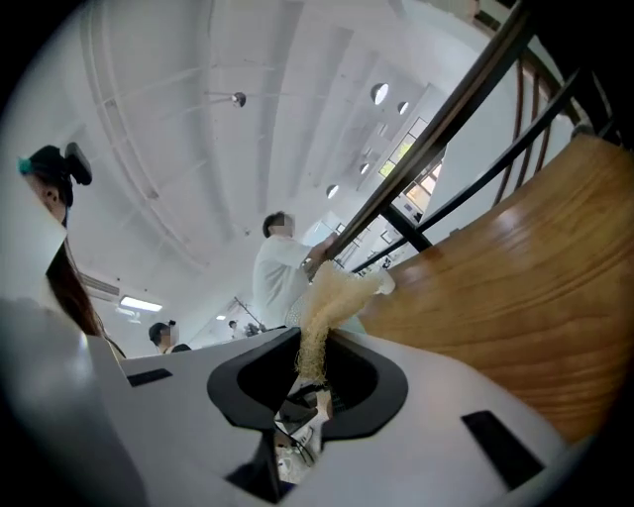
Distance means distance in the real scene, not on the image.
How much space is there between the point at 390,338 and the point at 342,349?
0.36m

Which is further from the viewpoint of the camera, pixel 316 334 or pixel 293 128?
pixel 293 128

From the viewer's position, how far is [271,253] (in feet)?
3.06

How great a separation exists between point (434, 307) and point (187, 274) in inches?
167.67

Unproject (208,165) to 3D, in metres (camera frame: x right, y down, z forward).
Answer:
(-1.745, -1.463, 1.973)

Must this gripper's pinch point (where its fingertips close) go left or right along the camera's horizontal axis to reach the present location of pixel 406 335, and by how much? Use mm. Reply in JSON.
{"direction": "right", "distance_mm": 229}

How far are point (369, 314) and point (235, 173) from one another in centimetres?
317.1

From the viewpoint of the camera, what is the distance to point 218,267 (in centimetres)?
345.1

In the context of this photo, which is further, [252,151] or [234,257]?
[234,257]

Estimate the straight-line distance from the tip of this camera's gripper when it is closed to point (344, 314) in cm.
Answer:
3.2

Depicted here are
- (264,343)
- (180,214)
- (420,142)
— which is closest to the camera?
(264,343)

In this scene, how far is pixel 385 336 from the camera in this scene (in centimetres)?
35.6

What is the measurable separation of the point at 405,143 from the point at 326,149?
8.905 feet

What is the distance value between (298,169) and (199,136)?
255.3cm

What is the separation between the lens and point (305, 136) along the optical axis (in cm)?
297.5

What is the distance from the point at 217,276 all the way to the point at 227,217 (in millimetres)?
1559

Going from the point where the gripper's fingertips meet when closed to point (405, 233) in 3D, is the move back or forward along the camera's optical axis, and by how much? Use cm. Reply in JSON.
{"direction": "forward", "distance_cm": 46.4}

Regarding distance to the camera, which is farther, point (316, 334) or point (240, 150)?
point (240, 150)

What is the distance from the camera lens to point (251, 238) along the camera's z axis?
3852 millimetres

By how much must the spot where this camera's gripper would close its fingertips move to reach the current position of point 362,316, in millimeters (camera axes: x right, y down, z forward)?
(200, 196, 447)

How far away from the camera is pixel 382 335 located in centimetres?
36.9

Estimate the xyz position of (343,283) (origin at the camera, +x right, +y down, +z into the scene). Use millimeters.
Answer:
(22, 22, 107)

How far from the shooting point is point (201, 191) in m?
2.17

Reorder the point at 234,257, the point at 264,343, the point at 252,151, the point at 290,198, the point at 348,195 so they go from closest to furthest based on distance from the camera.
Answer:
the point at 264,343
the point at 252,151
the point at 234,257
the point at 290,198
the point at 348,195

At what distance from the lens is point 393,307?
428 millimetres

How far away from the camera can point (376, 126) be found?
11.781ft

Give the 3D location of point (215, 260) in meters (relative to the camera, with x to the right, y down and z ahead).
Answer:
(-2.518, 0.185, 3.444)
